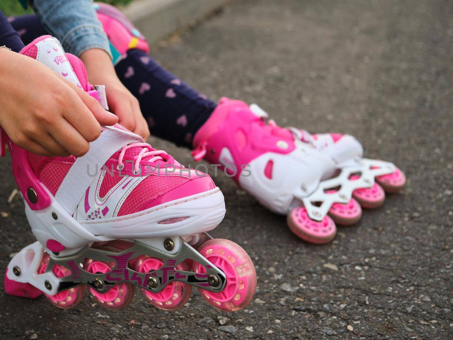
Operator: Need the skate boot at [121, 221]'s length. Reply in plain English.
Robot: 301 mm or so.
